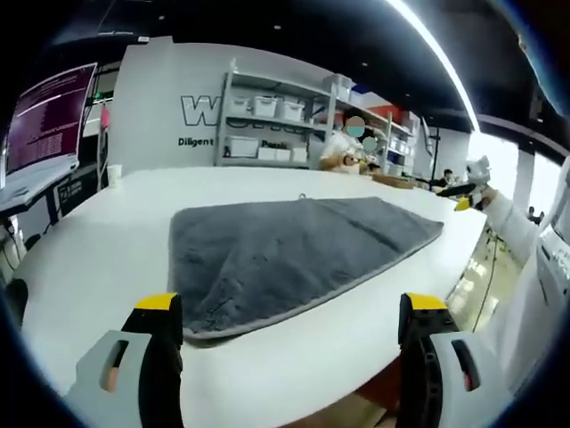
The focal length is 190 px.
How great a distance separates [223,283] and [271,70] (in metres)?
3.269

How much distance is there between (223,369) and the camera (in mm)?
99

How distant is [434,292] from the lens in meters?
0.192

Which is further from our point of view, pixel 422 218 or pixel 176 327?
pixel 422 218

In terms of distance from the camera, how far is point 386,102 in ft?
12.454

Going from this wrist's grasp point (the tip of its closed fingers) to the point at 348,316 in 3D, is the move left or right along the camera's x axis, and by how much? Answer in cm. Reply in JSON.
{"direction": "right", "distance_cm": 6.4}

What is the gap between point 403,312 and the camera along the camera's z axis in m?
0.086

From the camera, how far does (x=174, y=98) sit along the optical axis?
1928mm

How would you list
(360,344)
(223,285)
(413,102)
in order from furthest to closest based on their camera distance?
(413,102), (223,285), (360,344)

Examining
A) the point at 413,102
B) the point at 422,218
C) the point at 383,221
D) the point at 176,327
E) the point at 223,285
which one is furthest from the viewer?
the point at 413,102

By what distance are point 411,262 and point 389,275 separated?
3.04 inches

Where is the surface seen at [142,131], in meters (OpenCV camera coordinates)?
(-2.011, -1.133, 1.839)

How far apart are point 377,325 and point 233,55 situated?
3.316 m

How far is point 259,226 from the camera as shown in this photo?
1.115 feet

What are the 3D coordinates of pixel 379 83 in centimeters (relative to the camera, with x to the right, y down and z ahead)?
(195.3, -278.7, 298.0)

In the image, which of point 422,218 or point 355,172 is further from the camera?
point 355,172

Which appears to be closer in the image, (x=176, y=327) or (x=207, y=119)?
(x=176, y=327)

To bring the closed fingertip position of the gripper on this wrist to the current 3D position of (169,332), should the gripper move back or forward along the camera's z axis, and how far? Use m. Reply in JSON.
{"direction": "back", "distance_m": 0.061}

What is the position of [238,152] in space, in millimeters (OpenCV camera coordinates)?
(-669, -817, 2355)

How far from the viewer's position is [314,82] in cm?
278.8

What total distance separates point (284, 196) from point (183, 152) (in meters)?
2.436

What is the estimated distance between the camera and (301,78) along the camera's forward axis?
265.8cm

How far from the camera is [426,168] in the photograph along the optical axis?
447.8cm

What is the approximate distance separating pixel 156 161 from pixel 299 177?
2.305 metres

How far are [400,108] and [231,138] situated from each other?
4661 millimetres

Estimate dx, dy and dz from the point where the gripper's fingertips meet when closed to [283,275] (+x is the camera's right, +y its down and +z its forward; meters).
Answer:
(-0.003, 0.022, 0.092)

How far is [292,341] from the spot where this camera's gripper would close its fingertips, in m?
0.060
